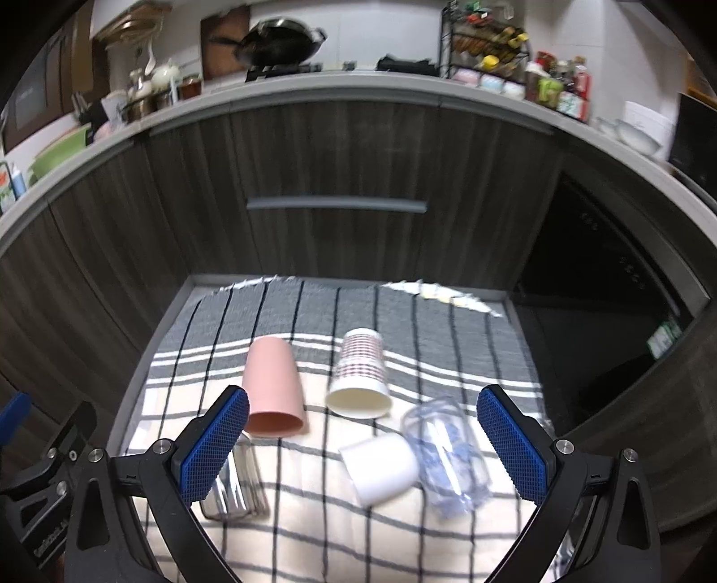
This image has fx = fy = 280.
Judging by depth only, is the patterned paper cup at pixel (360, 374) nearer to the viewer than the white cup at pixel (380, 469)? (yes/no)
no
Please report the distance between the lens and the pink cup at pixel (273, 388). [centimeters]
27.2 cm
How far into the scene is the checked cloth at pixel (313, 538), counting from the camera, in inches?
8.4 in
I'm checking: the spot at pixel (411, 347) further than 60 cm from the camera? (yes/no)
no
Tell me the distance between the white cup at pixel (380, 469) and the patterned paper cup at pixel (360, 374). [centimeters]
10.1 cm
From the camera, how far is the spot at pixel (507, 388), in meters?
0.338 m
